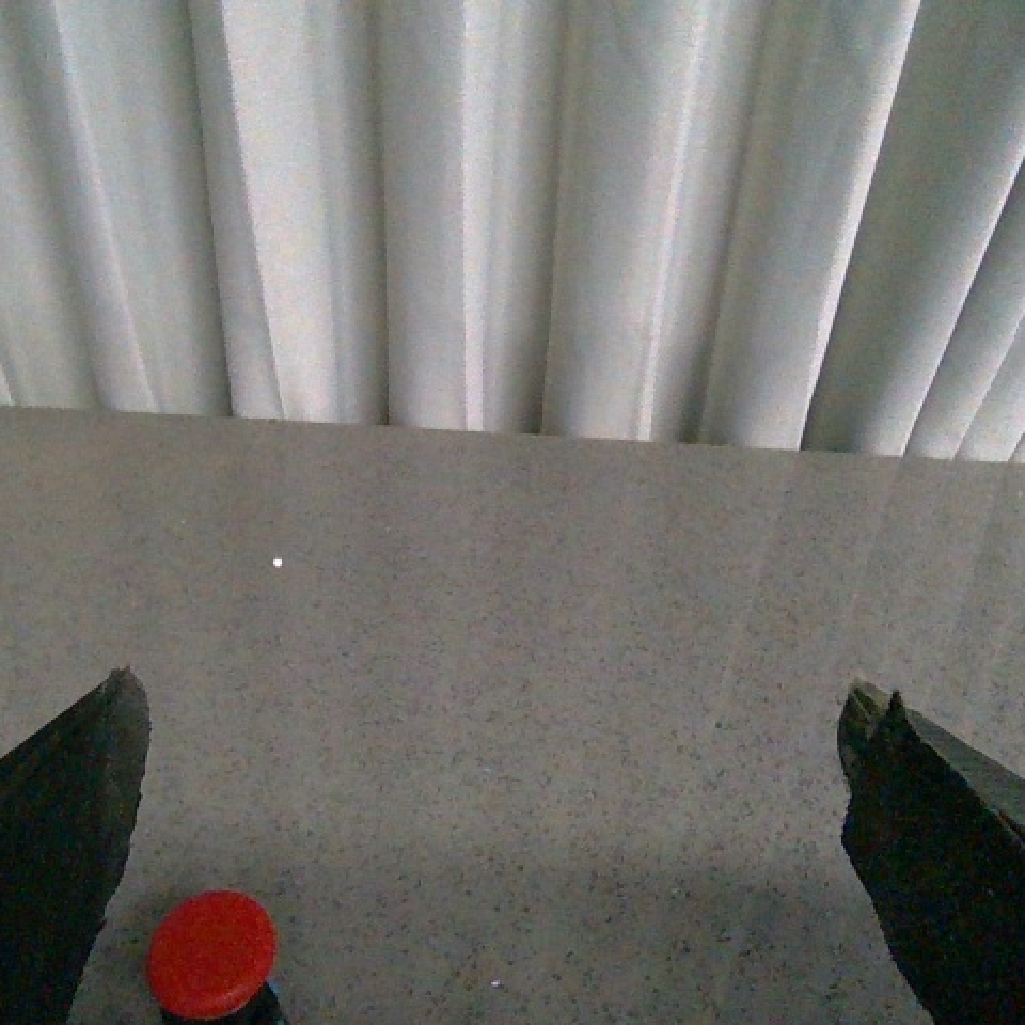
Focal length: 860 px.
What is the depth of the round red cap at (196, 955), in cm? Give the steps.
Real size ≈ 3.7 cm
Endpoints: (148, 955), (274, 955)
Apparent size = 274 − 148 = 126 px
Depth = focal length × real size / apparent size = 860 × 3.7 / 126 = 25.3 cm
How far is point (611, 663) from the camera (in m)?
0.464
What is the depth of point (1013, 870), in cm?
7.3
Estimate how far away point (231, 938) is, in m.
0.254
